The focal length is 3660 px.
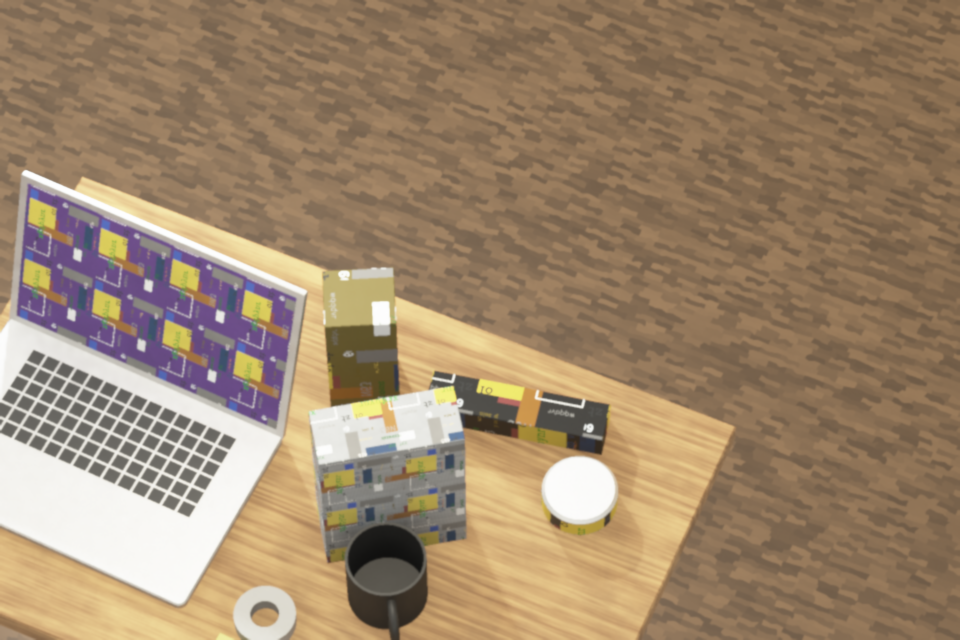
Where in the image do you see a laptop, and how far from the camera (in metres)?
[136,391], 4.152 metres

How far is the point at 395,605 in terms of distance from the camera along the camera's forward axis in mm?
3947

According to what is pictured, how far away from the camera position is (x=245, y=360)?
4.074m

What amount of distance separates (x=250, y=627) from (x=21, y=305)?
1.584ft

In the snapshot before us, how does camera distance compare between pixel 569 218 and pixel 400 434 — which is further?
pixel 569 218

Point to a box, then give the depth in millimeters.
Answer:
[390, 468], 3892 millimeters

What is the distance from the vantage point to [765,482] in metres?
5.127

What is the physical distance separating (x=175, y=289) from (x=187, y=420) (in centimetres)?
16.5

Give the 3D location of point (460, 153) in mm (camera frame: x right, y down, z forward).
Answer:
(-29, -246, 5406)

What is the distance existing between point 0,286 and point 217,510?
1.309 m

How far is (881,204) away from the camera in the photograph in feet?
17.581

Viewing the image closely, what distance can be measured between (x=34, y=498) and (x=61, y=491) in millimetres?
31

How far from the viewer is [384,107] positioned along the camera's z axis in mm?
5448

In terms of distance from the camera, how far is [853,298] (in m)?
5.278

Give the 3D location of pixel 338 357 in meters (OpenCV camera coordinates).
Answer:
(-0.156, 0.041, 4.036)

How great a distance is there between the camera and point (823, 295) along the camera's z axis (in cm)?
528.1

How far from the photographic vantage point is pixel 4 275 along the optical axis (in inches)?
208.75

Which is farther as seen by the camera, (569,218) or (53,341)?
(569,218)

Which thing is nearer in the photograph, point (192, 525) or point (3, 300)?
point (192, 525)
